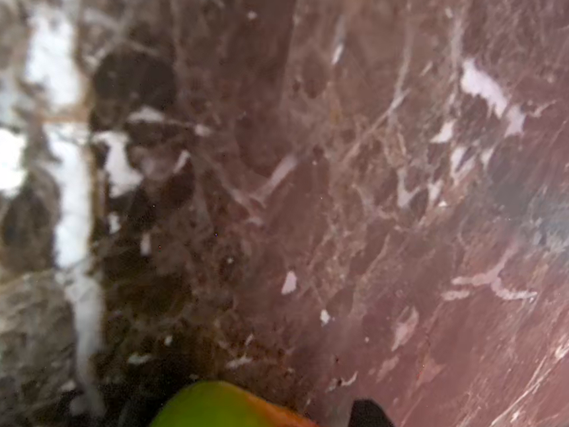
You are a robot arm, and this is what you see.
point [478, 342] z-depth (mm):
188
camera-to-point [406, 20] distance (mm):
88
which nearer point [308, 116] vs point [130, 63]:
point [130, 63]
camera range to point [299, 246] (mm):
102
distance camera to point [90, 365] (mm):
84
